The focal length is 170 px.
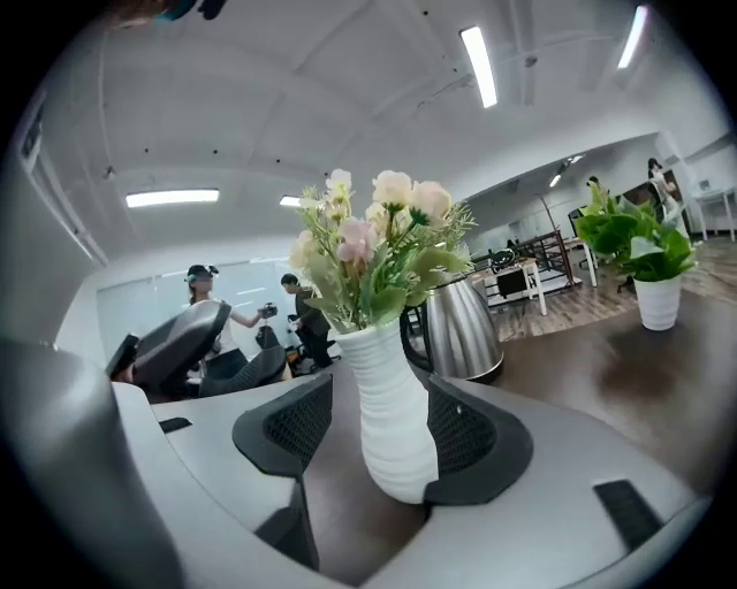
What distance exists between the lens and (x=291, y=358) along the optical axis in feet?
8.093

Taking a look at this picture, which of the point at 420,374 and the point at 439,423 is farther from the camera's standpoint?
the point at 420,374

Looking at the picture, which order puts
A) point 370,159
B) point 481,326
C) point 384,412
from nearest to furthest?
point 384,412 < point 481,326 < point 370,159

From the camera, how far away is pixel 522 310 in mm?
2089

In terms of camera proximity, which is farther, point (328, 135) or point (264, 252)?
point (264, 252)

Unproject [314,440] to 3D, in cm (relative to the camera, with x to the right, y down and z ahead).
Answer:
(-3.2, 7.7, 7.3)

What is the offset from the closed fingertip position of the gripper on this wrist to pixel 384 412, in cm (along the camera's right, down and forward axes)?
(1.4, 4.3, 1.8)

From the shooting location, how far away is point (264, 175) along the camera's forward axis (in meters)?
2.404

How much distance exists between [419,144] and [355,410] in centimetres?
397.5

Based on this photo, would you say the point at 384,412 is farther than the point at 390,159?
No

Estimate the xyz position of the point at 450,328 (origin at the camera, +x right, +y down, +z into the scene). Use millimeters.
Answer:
(140, 65, 306)

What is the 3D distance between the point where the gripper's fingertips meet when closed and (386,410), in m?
0.047

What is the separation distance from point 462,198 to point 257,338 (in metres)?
4.253

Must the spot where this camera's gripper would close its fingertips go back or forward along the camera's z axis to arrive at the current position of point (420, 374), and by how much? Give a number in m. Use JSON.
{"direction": "forward", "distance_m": 0.286}

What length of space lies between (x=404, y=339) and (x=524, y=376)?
249mm

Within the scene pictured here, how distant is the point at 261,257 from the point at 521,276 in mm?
4743

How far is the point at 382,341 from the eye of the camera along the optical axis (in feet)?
0.406

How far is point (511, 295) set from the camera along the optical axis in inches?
100.57

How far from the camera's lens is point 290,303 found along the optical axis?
326.2cm

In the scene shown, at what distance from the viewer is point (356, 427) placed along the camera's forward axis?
10.66 inches

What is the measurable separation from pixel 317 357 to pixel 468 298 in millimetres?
3062

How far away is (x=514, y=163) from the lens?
2.065 m

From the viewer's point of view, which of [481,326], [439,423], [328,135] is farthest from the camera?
[328,135]

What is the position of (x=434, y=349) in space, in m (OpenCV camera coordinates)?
(0.117, 0.110, 0.325)

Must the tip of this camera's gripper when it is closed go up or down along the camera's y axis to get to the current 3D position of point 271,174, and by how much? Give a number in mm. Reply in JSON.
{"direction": "up", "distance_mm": 2162}

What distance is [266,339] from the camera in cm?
223.6

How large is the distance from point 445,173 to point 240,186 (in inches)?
147.94
